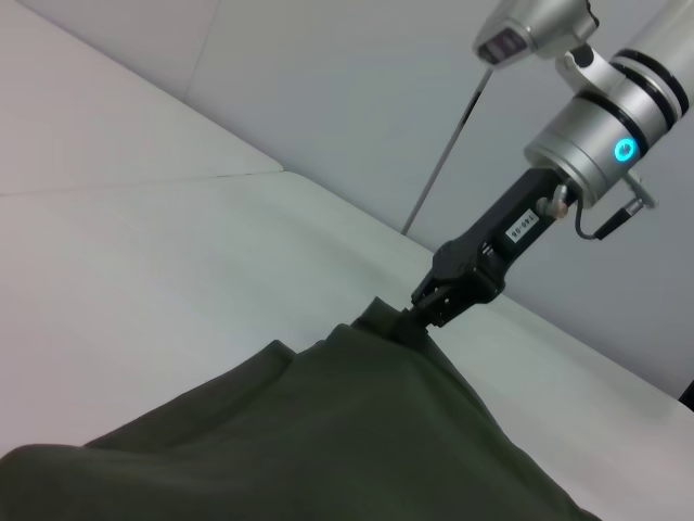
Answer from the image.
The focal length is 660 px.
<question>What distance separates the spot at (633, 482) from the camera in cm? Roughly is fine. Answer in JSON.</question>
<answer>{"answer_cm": 53}</answer>
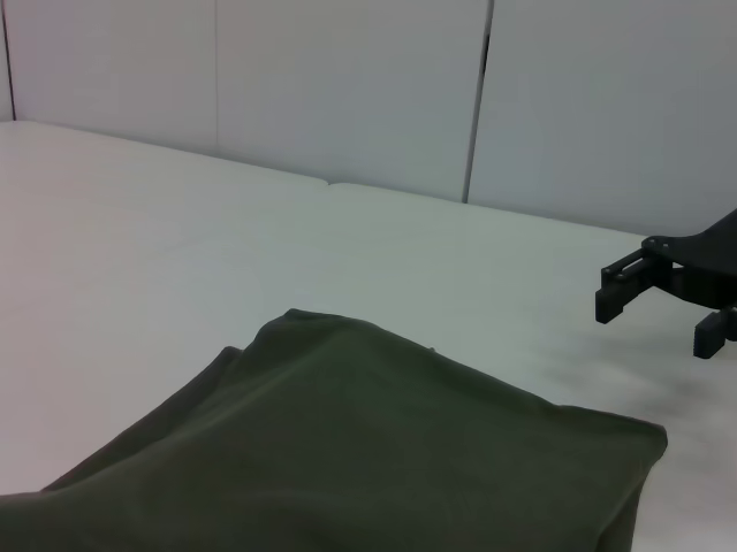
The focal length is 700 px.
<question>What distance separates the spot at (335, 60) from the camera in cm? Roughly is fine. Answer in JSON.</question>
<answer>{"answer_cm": 89}</answer>
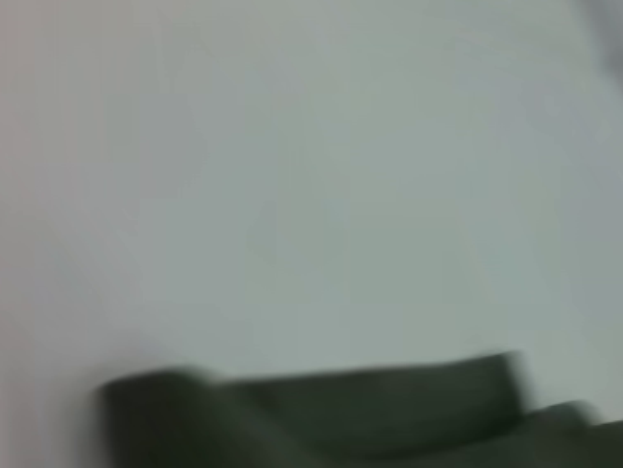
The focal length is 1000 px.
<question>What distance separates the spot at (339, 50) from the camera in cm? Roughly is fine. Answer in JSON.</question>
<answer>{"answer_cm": 42}</answer>
